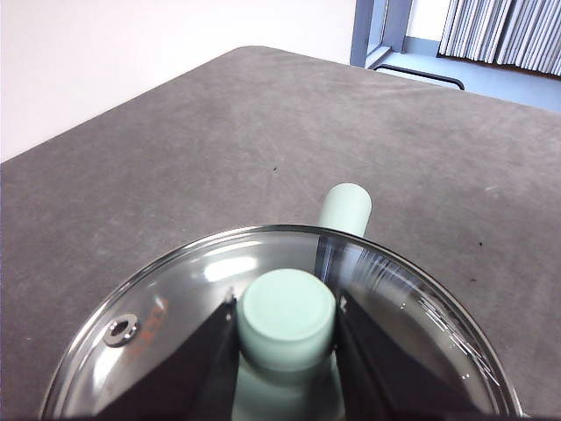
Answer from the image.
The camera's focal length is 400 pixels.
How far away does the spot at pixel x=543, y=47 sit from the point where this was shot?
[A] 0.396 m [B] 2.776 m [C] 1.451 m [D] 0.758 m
[B] 2.776 m
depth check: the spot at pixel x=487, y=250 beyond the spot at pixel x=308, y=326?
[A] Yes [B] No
[A] Yes
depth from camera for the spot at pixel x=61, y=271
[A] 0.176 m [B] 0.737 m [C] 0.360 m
[C] 0.360 m
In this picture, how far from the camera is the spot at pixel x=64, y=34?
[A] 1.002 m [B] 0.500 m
[B] 0.500 m
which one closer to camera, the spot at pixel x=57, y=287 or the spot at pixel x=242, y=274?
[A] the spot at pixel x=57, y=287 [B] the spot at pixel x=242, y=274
[B] the spot at pixel x=242, y=274
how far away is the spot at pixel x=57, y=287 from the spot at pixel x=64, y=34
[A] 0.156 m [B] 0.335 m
[B] 0.335 m
